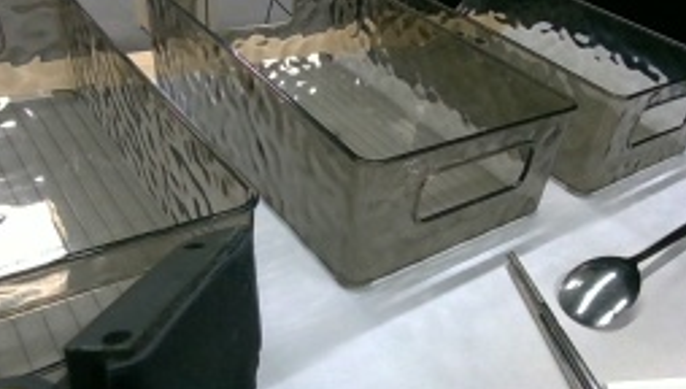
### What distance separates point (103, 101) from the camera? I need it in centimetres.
I'd say 36.8cm.

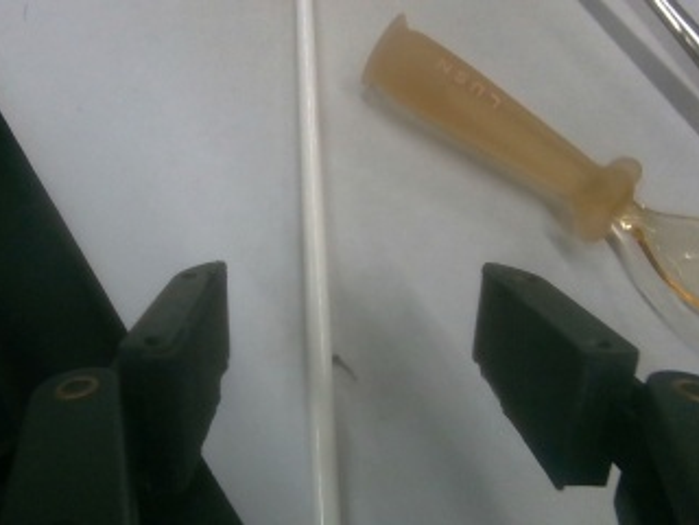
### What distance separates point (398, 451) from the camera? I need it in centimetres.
I'd say 13.0cm.

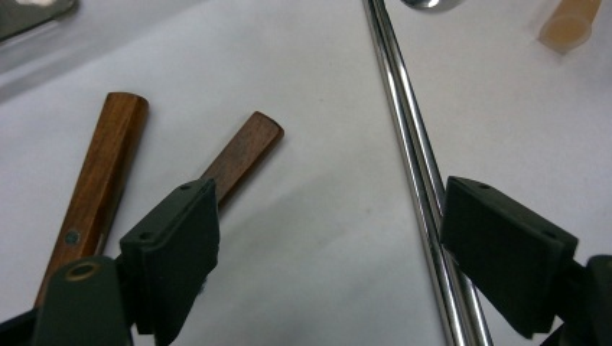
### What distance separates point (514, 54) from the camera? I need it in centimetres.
I'd say 16.8cm.

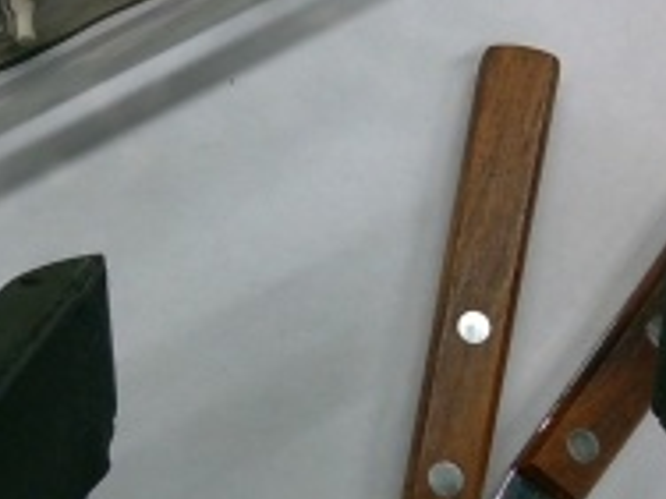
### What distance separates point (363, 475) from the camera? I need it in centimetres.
I'd say 14.4cm.

